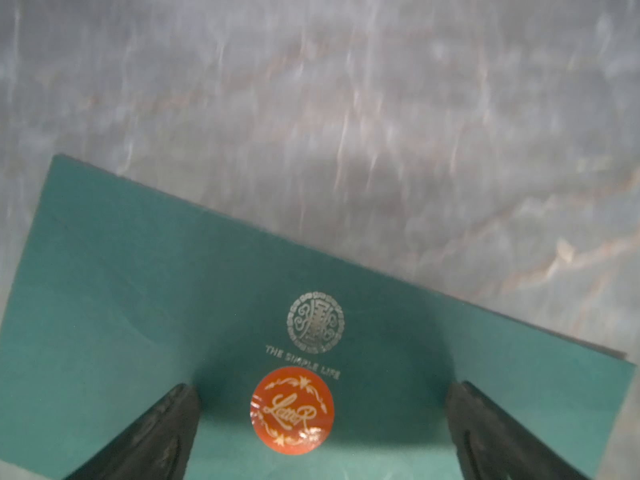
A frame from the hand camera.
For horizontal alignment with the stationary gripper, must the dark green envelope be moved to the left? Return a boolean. False
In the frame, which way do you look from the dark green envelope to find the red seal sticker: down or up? Down.
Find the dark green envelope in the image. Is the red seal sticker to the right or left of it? Right.
